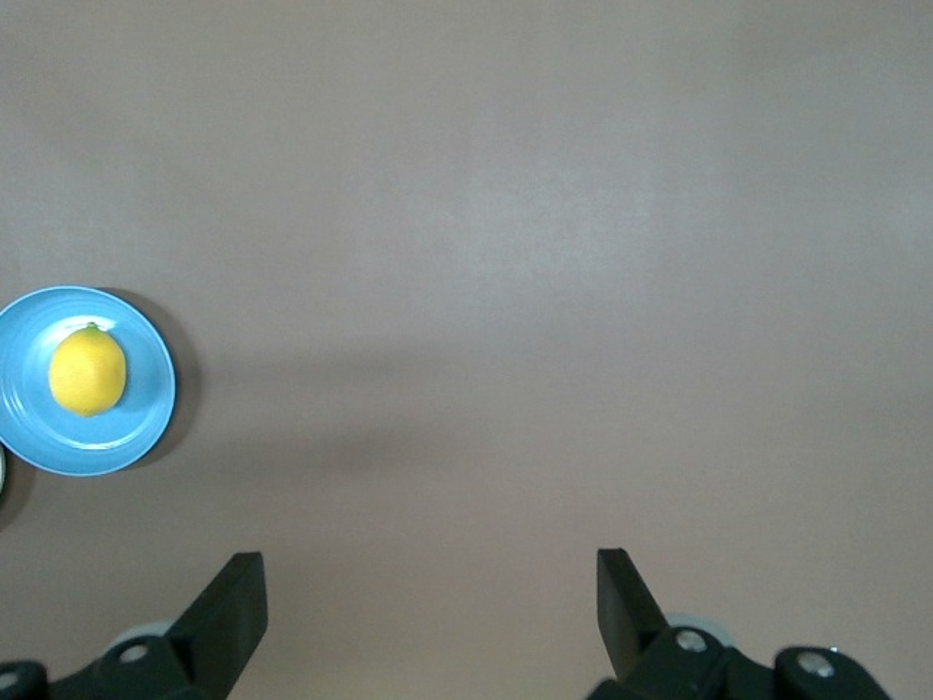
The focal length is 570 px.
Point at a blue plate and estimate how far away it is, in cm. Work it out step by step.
Pixel: (66, 444)
Endpoints: (87, 288), (87, 476)
Span in the image = 476 − 288 = 188 px
True span ≈ 20.0 cm
Depth = focal length × true span ÷ span in the image = 570 × 20.0 ÷ 188 = 60.6 cm
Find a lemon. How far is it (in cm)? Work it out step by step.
Pixel: (89, 360)
Endpoints: (58, 402), (116, 345)
Span in the image = √((116 − 58)² + (402 − 345)²) = 81 px
True span ≈ 7.5 cm
Depth = focal length × true span ÷ span in the image = 570 × 7.5 ÷ 81 = 52.8 cm
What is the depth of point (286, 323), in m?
0.604
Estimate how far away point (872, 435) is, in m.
0.641
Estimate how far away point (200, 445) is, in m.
0.617
